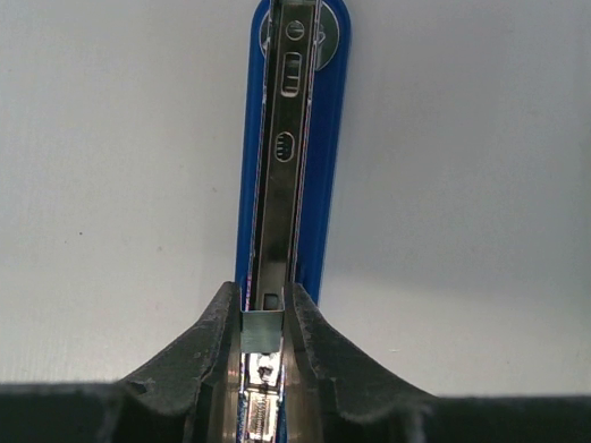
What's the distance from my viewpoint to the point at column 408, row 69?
Around 18.3 cm.
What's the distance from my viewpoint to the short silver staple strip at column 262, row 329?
Around 14.8 cm.
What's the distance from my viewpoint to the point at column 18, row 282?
Around 19.8 cm.
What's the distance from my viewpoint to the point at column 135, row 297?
Around 19.6 cm.
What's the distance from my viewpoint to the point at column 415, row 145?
Around 18.5 cm.
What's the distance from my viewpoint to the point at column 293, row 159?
Around 15.2 cm.
